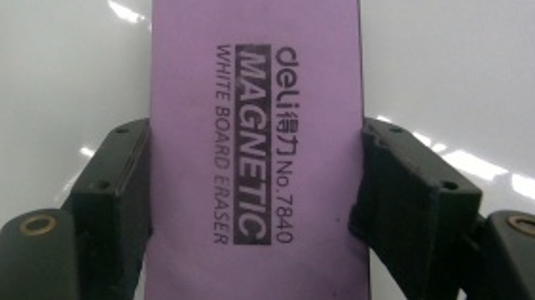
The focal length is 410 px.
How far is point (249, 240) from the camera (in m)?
0.096
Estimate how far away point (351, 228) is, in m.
0.094
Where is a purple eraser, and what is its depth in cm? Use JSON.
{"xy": [258, 264], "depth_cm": 9.6}
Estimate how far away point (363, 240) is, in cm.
9.3
